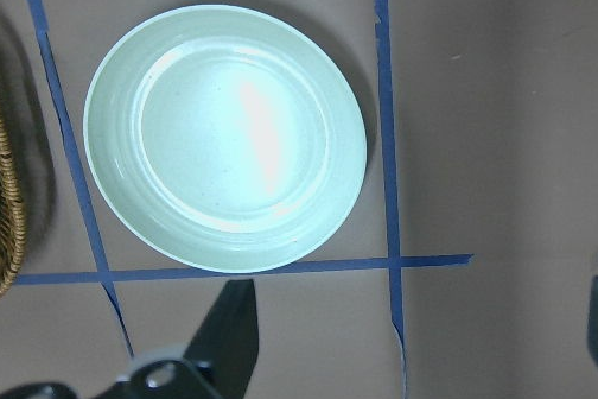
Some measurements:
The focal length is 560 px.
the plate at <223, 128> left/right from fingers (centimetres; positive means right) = -13.2
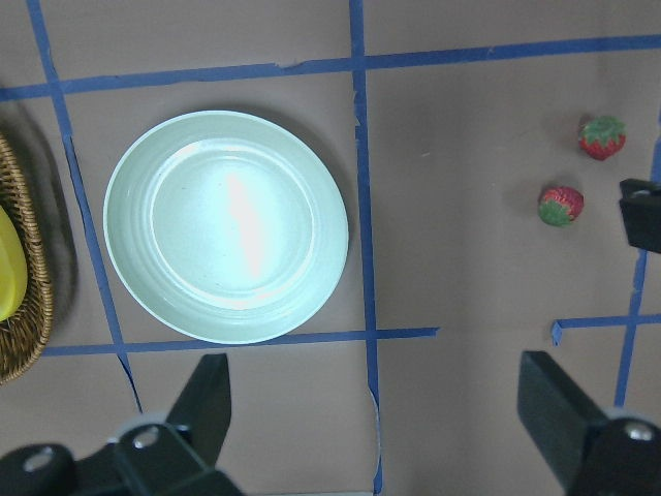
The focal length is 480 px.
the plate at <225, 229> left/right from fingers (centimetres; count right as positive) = -11.2
